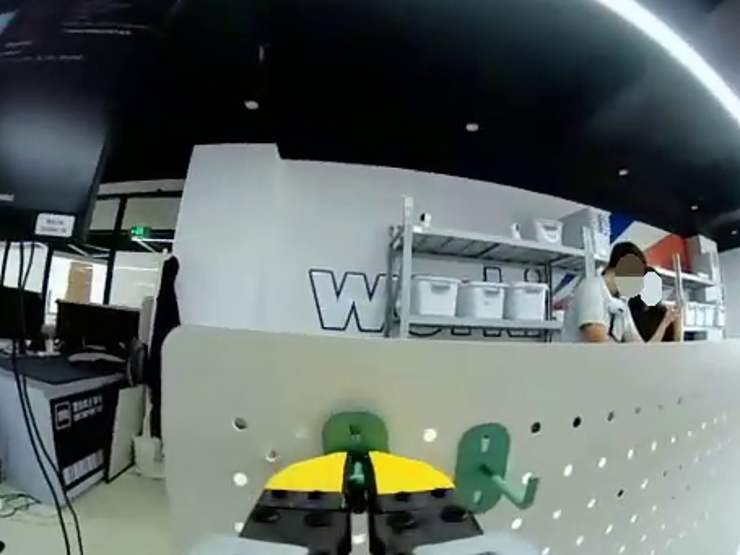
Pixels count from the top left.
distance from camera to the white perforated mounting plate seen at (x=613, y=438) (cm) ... 13.6
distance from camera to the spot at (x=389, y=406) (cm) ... 12.9
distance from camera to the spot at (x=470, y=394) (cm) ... 13.3
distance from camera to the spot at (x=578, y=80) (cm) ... 172.2
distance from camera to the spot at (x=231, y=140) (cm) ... 266.3
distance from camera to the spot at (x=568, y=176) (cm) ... 275.1
